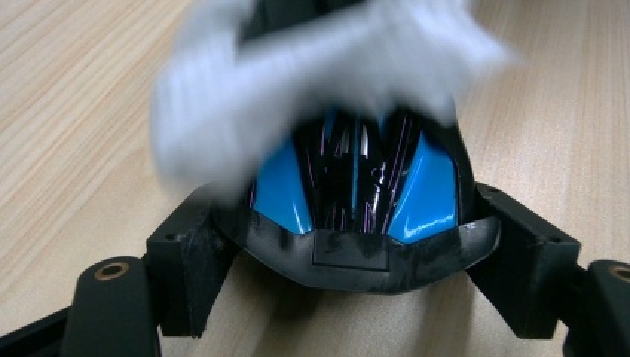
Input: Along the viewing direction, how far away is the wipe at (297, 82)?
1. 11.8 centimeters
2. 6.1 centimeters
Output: 2
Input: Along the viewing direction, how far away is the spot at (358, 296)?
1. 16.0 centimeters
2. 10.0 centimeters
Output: 2
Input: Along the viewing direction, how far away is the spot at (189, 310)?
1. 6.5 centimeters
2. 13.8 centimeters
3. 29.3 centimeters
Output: 1
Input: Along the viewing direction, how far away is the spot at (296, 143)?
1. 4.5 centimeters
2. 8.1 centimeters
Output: 2
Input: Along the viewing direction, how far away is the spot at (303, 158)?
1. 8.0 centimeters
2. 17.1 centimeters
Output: 1
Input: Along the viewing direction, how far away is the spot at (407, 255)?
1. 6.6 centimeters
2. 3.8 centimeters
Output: 1
